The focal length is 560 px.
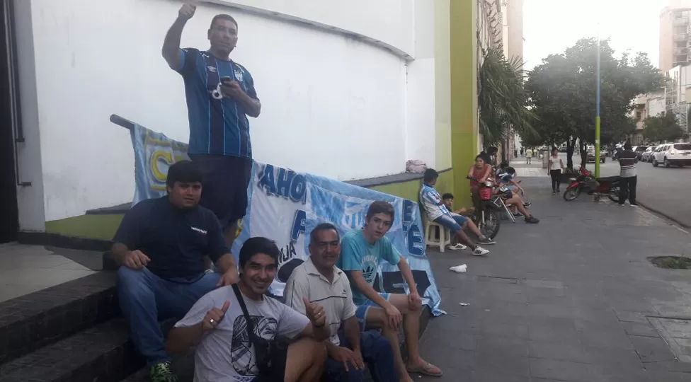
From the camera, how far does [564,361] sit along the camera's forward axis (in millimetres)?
4562

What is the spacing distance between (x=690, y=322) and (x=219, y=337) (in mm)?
4783

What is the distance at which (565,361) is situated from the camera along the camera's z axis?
455 centimetres

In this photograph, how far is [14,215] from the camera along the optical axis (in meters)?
4.95

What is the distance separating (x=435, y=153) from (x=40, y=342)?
30.2 ft

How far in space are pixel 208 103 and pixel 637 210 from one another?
44.2 feet

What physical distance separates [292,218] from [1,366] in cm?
269

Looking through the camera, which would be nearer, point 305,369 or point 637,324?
point 305,369

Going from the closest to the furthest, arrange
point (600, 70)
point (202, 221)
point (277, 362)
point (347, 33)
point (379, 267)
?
point (277, 362)
point (202, 221)
point (379, 267)
point (347, 33)
point (600, 70)

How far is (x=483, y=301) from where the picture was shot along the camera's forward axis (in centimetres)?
631

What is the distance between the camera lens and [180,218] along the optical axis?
3.41 meters

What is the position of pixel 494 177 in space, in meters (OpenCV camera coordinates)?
(3.08, -0.29, 11.64)

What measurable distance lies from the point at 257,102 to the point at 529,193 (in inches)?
678

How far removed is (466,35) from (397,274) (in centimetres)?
914

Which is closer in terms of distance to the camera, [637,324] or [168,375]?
[168,375]

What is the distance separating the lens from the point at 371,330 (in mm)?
4004

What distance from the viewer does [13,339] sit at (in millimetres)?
2867

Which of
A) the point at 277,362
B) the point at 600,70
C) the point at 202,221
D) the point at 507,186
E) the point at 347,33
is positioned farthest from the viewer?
the point at 600,70

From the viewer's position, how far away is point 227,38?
13.2 ft

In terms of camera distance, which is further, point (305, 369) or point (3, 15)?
point (3, 15)

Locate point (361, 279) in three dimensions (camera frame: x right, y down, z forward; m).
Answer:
(0.12, 0.64, 4.08)

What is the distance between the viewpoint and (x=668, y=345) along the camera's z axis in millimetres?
4852

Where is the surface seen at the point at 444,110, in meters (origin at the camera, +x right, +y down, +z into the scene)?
(2.14, -1.75, 12.19)
